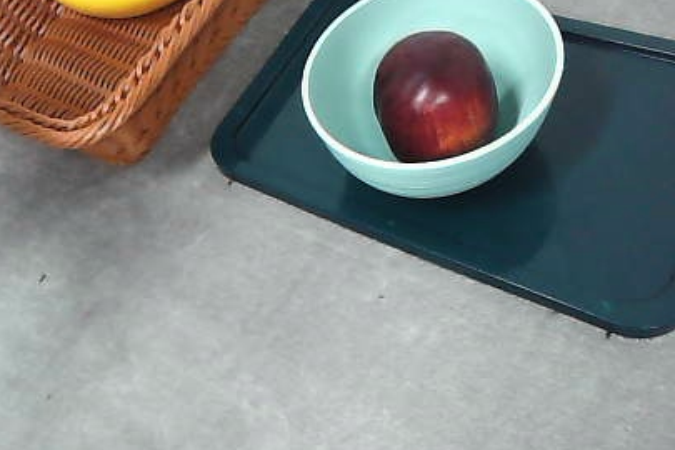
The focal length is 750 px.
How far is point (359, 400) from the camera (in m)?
0.349
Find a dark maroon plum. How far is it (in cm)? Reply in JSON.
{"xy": [434, 97], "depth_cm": 34.7}
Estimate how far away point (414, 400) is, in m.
0.342
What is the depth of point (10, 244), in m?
0.456
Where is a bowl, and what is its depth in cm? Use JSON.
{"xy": [522, 37], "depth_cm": 36.3}
